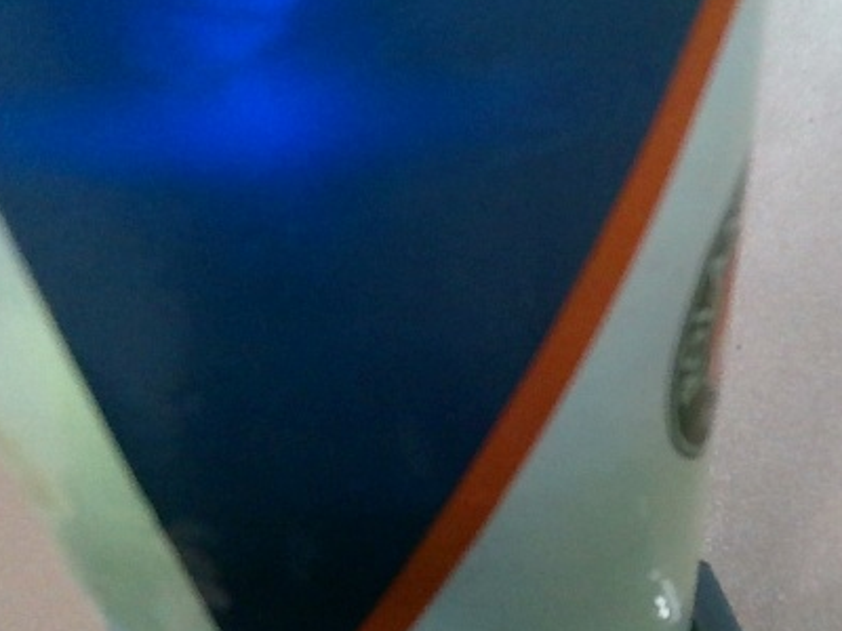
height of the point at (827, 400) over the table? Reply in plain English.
Measured up from the table, the point at (827, 400) is at 0 mm.
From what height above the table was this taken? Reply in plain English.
The lens's height over the table is 169 mm.
